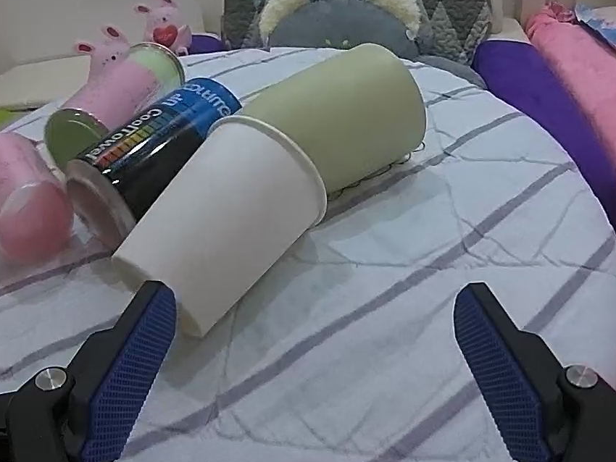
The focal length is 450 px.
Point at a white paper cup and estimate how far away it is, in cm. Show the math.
Location: (250, 191)
Edge pixels: (172, 179), (271, 265)
Size in the image = sqrt((271 - 172)^2 + (265 - 179)^2) = 131 px
True size ≈ 6.0 cm
Depth = focal length * true size / size in the image = 450 * 6.0 / 131 = 20.6 cm
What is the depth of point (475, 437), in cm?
13.8
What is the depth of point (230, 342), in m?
0.188
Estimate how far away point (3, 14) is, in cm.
148.3
